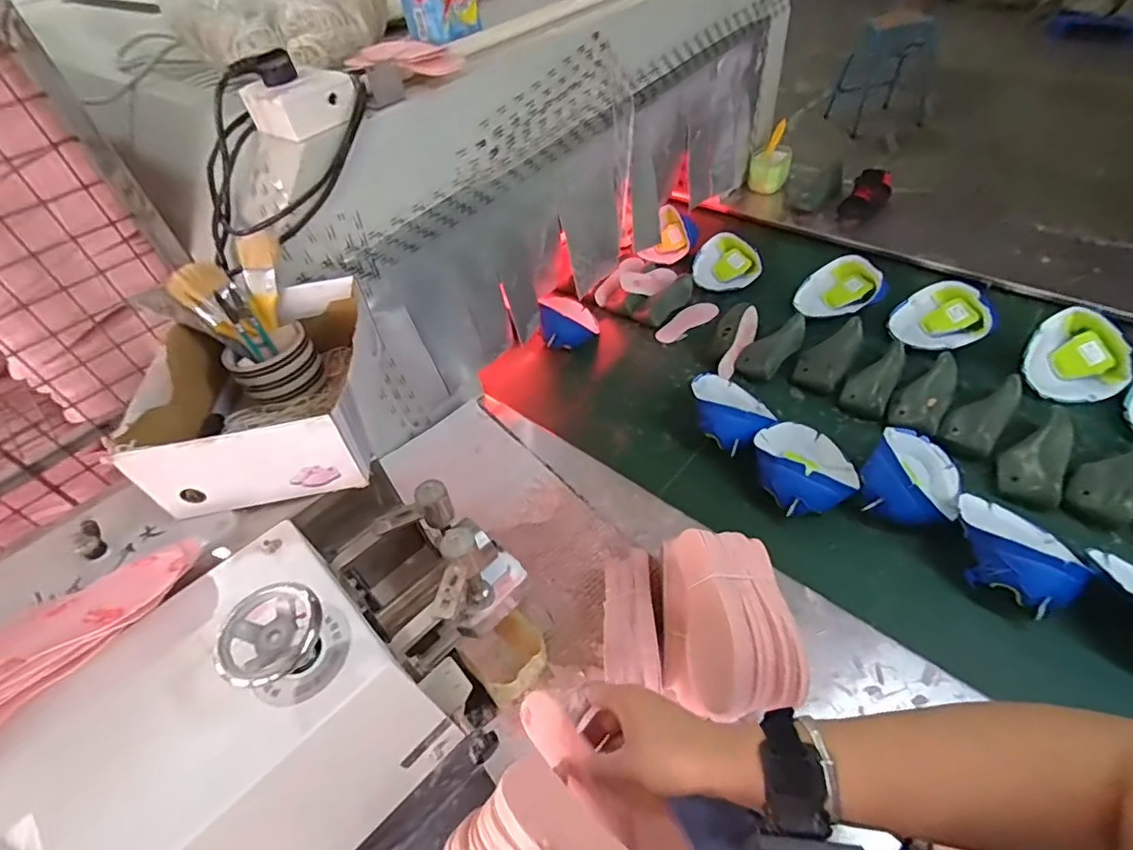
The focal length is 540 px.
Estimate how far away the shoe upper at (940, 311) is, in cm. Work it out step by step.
Opposite edges: (888, 319), (995, 318)
Real size ≈ 19.1 cm
Apparent size = √((995 − 888)² + (319 − 318)²) = 107 px
Distance = focal length × real size / apparent size = 540 × 19.1 / 107 = 96.4 cm
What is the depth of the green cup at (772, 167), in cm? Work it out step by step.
Opposite edges: (763, 148), (763, 195)
Real size ≈ 11.4 cm
Apparent size = 195 − 148 = 47 px
Distance = focal length × real size / apparent size = 540 × 11.4 / 47 = 131.0 cm
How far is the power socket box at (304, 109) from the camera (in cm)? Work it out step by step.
Opposite edges: (250, 116), (355, 92)
Real size ≈ 11.5 cm
Apparent size = √((355 − 250)² + (116 − 92)²) = 108 px
Distance = focal length × real size / apparent size = 540 × 11.5 / 108 = 57.5 cm
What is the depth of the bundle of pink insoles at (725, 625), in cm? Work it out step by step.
Opposite edges: (732, 532), (732, 722)
Real size ≈ 19.5 cm
Apparent size = 722 − 532 = 190 px
Distance = focal length × real size / apparent size = 540 × 19.5 / 190 = 55.4 cm
